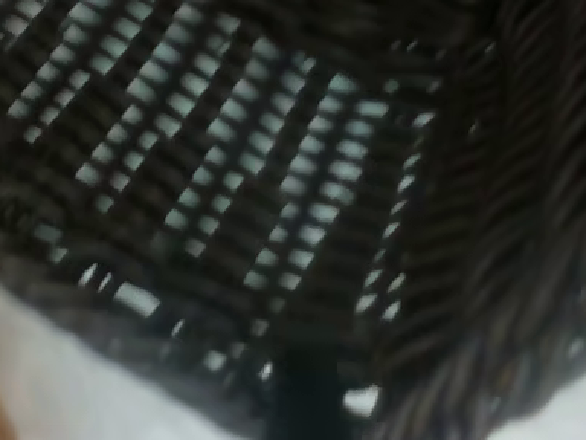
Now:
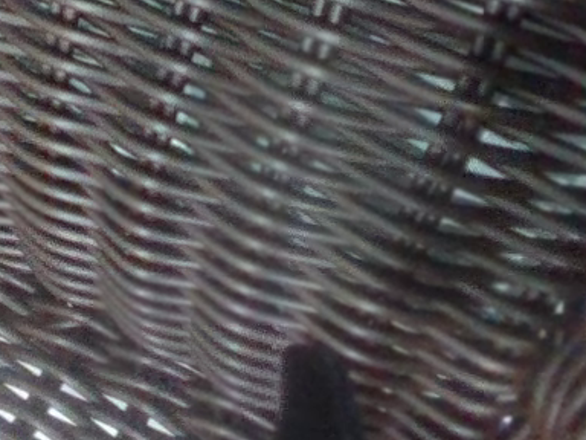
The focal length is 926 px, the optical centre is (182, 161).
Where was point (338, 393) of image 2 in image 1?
on the gripper
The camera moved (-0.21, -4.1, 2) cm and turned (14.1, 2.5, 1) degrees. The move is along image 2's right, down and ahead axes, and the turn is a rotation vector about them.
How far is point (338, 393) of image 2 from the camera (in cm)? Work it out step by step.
Same point in image 1: it moves with the camera, so can't triangulate
Depth by eye ≈ 10.8 cm
